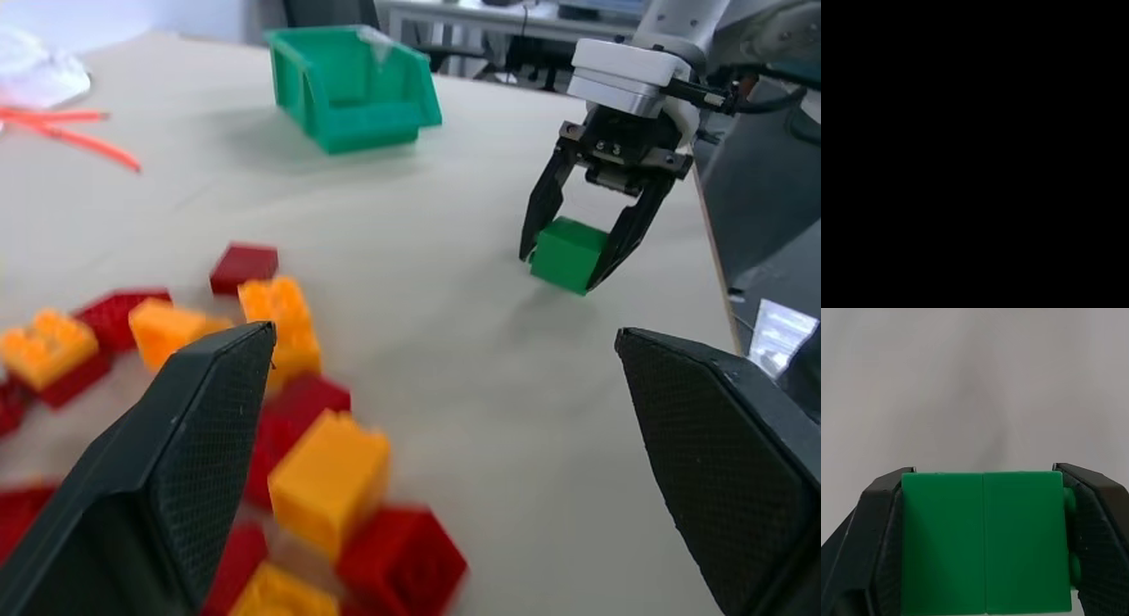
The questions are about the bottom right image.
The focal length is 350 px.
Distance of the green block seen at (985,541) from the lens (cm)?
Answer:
About 8.0 centimeters.
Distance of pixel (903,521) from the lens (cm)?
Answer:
About 8.1 centimeters.
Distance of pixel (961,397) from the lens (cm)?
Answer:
About 15.1 centimeters.
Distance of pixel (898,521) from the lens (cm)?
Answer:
About 7.6 centimeters.
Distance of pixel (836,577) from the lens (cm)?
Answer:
About 6.1 centimeters.
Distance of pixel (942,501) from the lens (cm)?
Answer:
About 8.2 centimeters.
